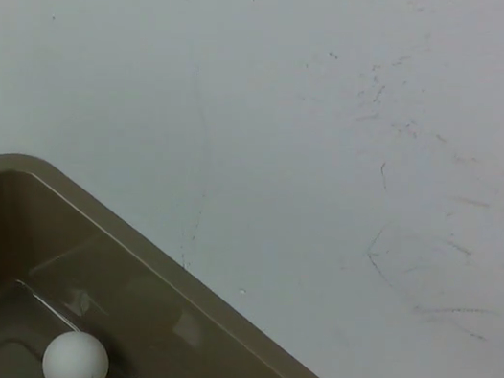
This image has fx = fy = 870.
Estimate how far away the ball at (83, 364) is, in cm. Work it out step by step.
Real span ≈ 4.0 cm
Edge pixels: (42, 364), (107, 364)
Span in pixels = 107 - 42 = 65 px
Depth = focal length × real span / span in pixels = 870 × 4.0 / 65 = 53.5 cm
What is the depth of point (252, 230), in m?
0.435
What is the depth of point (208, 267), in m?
0.484
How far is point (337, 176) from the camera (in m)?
0.370
